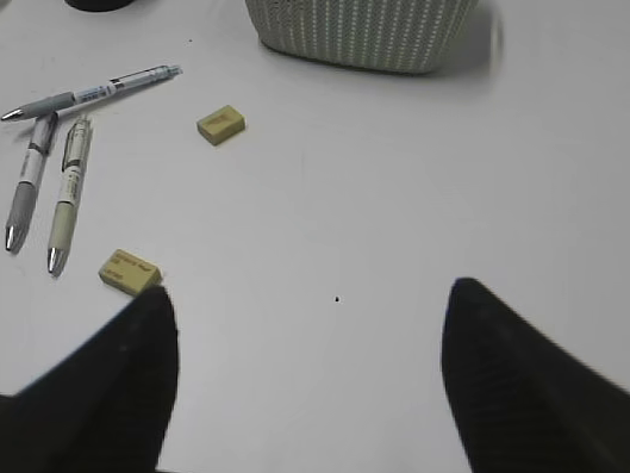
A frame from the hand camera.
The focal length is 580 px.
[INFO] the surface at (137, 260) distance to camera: 38 centimetres
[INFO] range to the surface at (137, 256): 39 centimetres
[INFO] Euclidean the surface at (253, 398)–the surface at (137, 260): 12 centimetres
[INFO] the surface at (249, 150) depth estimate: 45 centimetres
